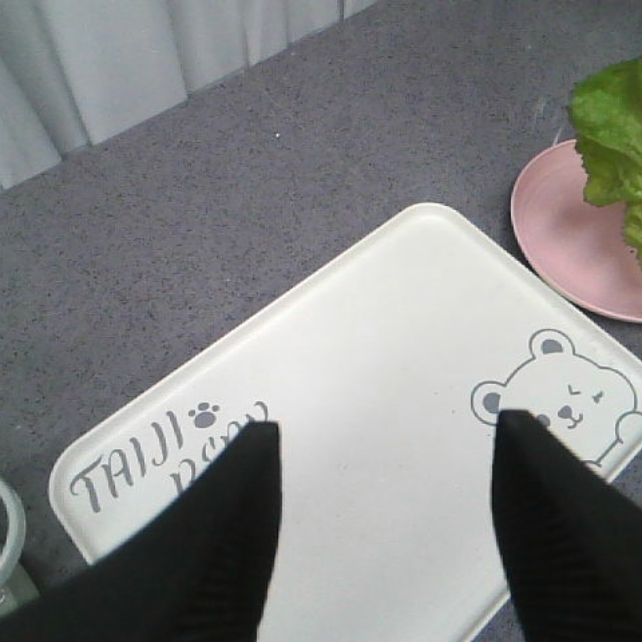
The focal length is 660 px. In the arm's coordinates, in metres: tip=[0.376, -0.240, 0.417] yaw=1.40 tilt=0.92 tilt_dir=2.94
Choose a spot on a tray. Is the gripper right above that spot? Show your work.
Tray: at (385, 364)
Where the gripper would land: (341, 625)
Gap right in the image ≈ 0.027 m
Gap up in the image ≈ 0.176 m
Image right, in the arm's axes = (cos(yaw), sin(yaw)) = (cos(1.40), sin(1.40)) = (0.170, 0.985)
Image up, in the arm's axes = (-sin(yaw), cos(yaw)) = (-0.985, 0.170)
Move = gap right × image right + gap up × image up = 0.027 × (0.170, 0.985) + 0.176 × (-0.985, 0.170) = (-0.169, 0.057) m
Target = tip + move = (0.376, -0.240) + (-0.169, 0.057) = (0.207, -0.183) m
Distance to move = √((-0.169)² + 0.057²) = 0.178 m
Lined up (within 0.02 m)? 0.178 ≥ 0.02, so no
